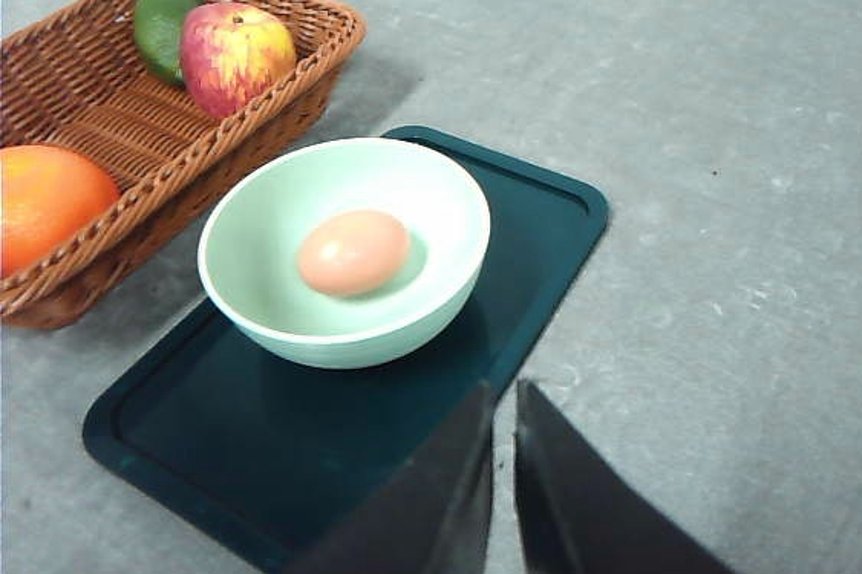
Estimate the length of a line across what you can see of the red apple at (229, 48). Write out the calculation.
Real span: about 6.7 cm
Opposite edges: (185, 80), (274, 17)
Apparent span = sqrt((274 - 185)^2 + (80 - 17)^2) = 109 px
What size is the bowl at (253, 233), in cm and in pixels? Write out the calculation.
Real span: about 13.0 cm
Opposite edges: (198, 253), (484, 253)
Apparent span = 484 - 198 = 286 px
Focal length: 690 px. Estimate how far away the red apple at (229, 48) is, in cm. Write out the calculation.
Distance = focal length * real span / apparent span = 690 * 6.7 / 109 = 42.4 cm
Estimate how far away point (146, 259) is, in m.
0.392
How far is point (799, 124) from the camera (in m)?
0.479
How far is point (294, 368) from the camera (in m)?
0.344
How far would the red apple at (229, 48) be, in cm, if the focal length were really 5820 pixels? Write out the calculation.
Distance = focal length * real span / apparent span = 5820 * 6.7 / 109 = 357.7 cm
